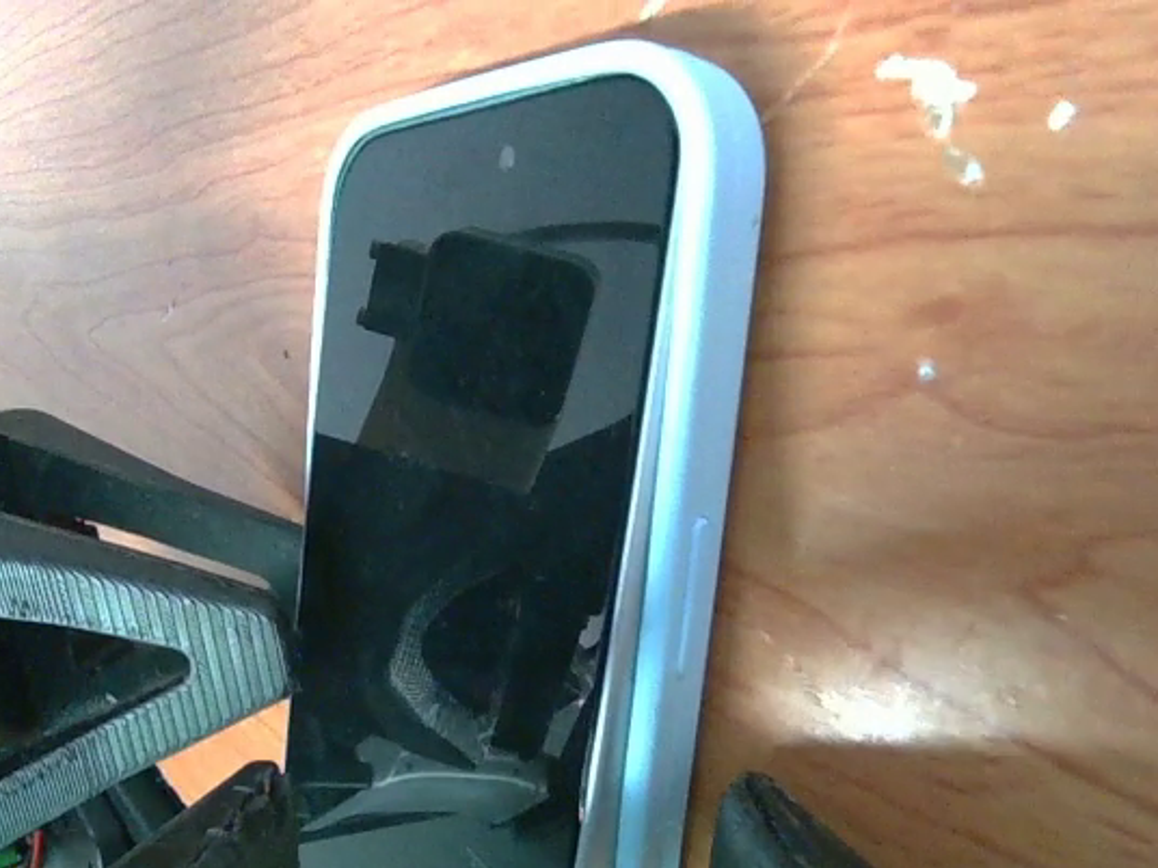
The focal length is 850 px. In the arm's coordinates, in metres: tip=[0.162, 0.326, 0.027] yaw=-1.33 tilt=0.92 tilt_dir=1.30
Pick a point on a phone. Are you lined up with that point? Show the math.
Phone: at (541, 225)
Spot straight below the gripper: (539, 792)
Offset right in the image ~ -0.001 m
Offset up in the image ~ 0.065 m
Image right, in the arm's axes = (cos(yaw), sin(yaw)) = (cos(-1.33), sin(-1.33)) = (0.238, -0.971)
Image up, in the arm's axes = (-sin(yaw), cos(yaw)) = (0.971, 0.238)
Move = offset right * image right + offset up * image up = -0.001 * (0.238, -0.971) + 0.065 * (0.971, 0.238) = (0.063, 0.016) m
Goal = tip + move = (0.162, 0.326) + (0.063, 0.016) = (0.225, 0.342) m
Distance to move = sqrt(0.063**2 + 0.016**2) = 0.065 m
Lined up (within 0.02 m)? 0.065 >= 0.02, so no
